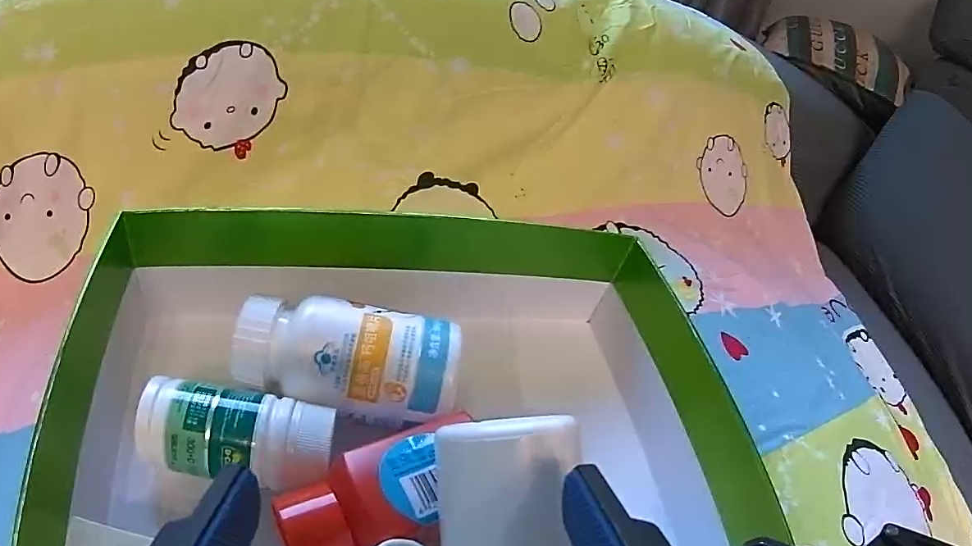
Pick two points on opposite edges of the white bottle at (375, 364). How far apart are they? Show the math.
Actual span ~ 9.5 cm
Opposite edges: (234, 336), (456, 380)
Span in the image = sqrt((456 - 234)**2 + (380 - 336)**2) = 226 px
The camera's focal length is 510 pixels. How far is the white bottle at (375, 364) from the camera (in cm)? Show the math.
Depth = focal length * actual span / span in the image = 510 * 9.5 / 226 = 21.4 cm
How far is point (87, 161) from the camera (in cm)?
24.8
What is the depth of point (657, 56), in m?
0.36
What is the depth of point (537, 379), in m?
0.27
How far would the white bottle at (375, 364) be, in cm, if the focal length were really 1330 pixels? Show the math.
Depth = focal length * actual span / span in the image = 1330 * 9.5 / 226 = 55.9 cm
